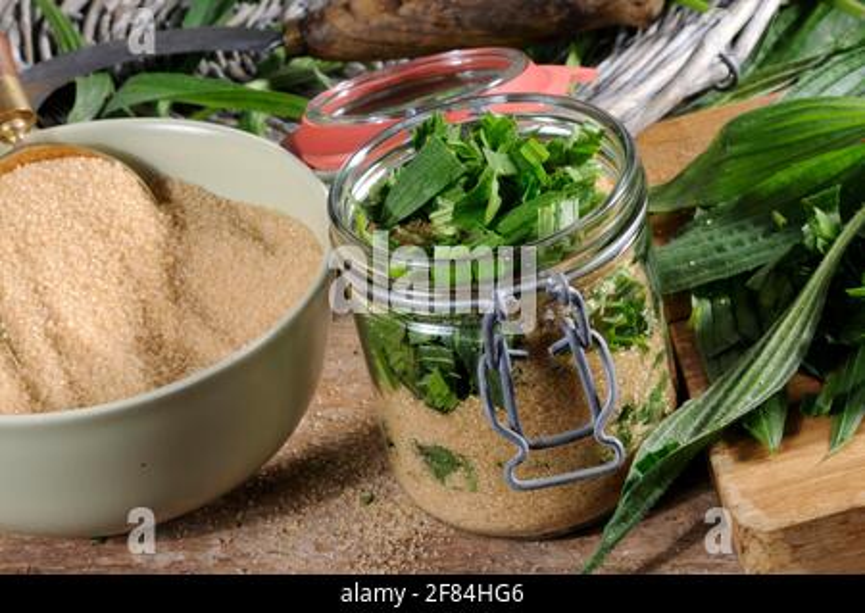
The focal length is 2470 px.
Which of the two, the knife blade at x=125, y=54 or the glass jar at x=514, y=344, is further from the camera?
the knife blade
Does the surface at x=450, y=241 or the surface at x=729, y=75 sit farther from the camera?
the surface at x=729, y=75
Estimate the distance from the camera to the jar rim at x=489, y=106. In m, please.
0.793m
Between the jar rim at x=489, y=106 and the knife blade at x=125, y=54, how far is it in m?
0.241m
